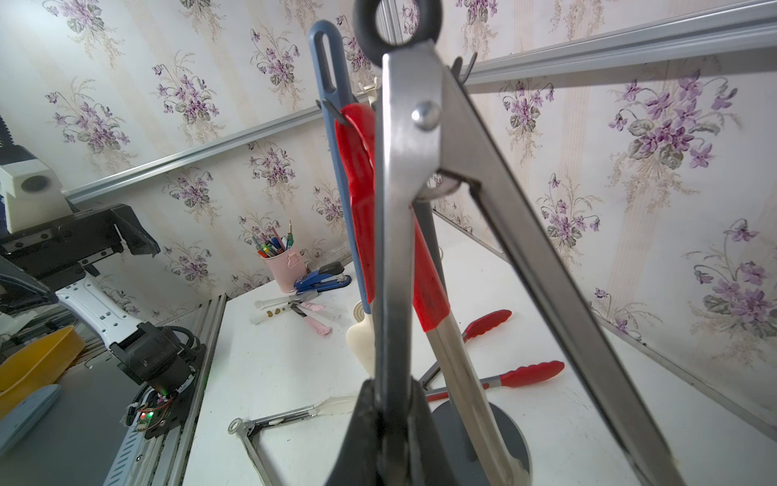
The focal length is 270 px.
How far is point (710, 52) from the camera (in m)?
0.26
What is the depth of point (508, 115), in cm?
54.7
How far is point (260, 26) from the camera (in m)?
0.67
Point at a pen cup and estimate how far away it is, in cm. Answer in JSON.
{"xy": [287, 265], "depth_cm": 73.7}
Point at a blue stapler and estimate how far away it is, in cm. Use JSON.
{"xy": [319, 280], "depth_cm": 73.2}
